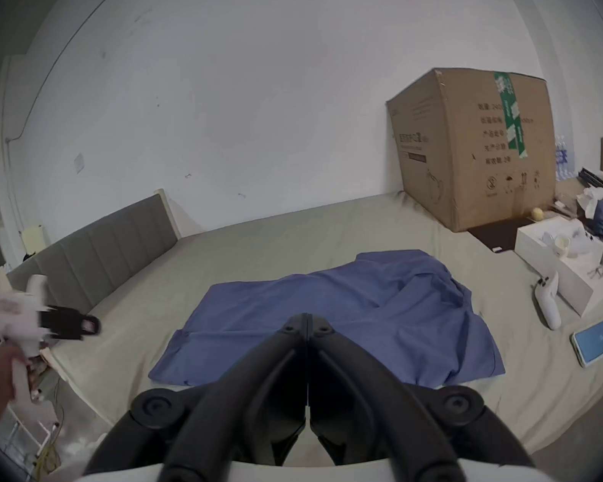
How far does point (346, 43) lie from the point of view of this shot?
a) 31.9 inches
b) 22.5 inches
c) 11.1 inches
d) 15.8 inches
a
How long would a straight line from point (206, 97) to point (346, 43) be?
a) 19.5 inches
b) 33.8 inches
b
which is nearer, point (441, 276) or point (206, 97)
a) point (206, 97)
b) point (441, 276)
b
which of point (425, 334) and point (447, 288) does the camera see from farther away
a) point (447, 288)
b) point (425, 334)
a
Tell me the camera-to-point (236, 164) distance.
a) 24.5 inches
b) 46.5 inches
b
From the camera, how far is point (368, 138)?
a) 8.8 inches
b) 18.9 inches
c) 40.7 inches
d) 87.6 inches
c
